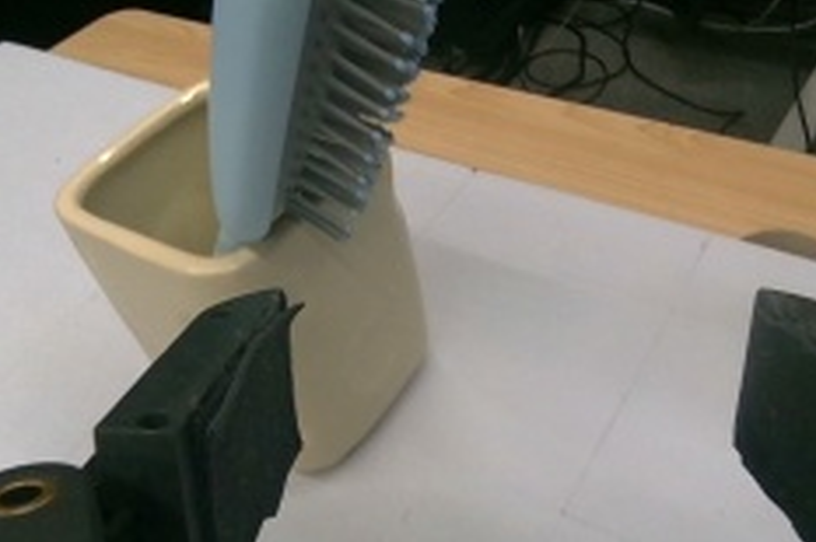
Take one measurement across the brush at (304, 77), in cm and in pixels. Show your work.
True size: about 4.1 cm
Edge pixels: (216, 74), (408, 81)
Size in the image = sqrt((408 - 216)^2 + (81 - 74)^2) = 192 px
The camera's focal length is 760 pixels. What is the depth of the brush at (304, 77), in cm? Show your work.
Distance = focal length * true size / size in the image = 760 * 4.1 / 192 = 16.2 cm
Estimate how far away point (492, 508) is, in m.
0.257
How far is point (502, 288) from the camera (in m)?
0.325
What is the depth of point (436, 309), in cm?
32.2
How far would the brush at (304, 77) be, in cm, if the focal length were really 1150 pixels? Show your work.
Distance = focal length * true size / size in the image = 1150 * 4.1 / 192 = 24.6 cm
